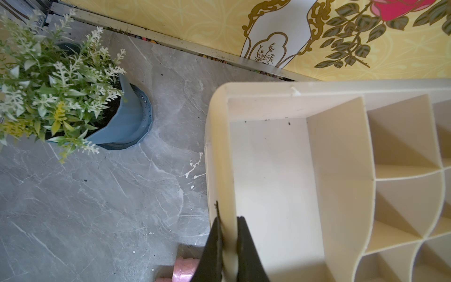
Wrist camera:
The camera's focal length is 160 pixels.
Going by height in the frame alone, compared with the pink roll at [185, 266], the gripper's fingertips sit higher.
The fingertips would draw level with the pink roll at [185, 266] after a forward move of 98mm.
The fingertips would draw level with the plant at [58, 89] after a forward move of 99mm.
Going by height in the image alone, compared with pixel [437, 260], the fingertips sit higher.
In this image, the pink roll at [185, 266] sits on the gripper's left.
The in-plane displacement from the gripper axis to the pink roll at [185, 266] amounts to 77mm left and 248mm down.
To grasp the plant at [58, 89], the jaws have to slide left.
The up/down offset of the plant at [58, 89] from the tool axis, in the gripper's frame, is 56mm up.
